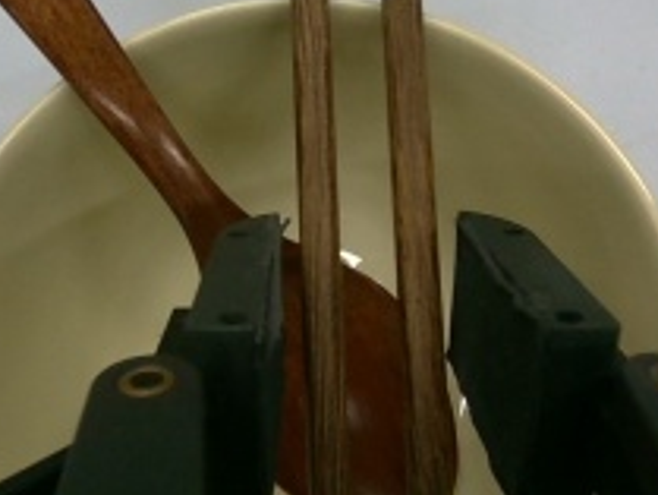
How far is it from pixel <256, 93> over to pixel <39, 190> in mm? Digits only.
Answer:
44
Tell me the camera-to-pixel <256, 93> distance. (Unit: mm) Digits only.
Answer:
132
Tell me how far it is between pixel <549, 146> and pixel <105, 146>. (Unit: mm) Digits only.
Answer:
81
